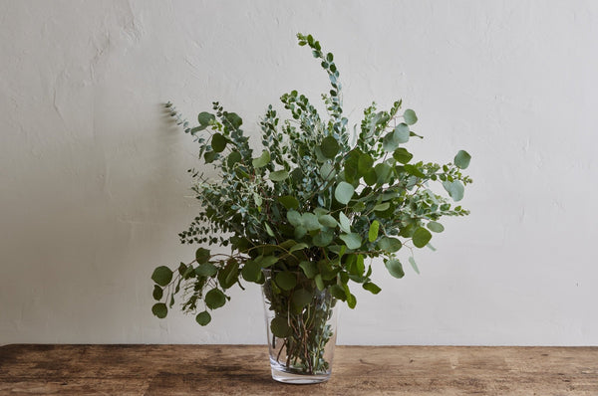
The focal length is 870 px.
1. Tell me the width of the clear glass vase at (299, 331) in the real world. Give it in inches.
5.3 in
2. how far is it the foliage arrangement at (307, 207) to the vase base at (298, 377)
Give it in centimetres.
33.6 cm
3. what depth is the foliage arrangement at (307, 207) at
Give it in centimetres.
167.8 cm
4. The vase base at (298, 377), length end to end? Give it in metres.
0.110 m
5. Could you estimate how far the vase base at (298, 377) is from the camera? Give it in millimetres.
1703 mm
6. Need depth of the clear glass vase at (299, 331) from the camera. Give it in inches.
66.3 in
